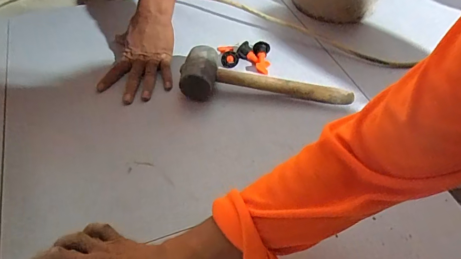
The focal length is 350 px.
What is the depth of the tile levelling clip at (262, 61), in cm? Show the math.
Opposite edges: (262, 41), (261, 73)
Actual span ≈ 6.2 cm
Span in pixels = √((262 − 261)² + (73 − 41)²) = 32 px
Depth = focal length × actual span ÷ span in pixels = 350 × 6.2 ÷ 32 = 67.8 cm
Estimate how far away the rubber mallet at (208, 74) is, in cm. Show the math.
Opposite edges: (188, 54), (348, 104)
Actual span ≈ 29.3 cm
Span in pixels = √((348 − 188)² + (104 − 54)²) = 168 px
Depth = focal length × actual span ÷ span in pixels = 350 × 29.3 ÷ 168 = 61.0 cm
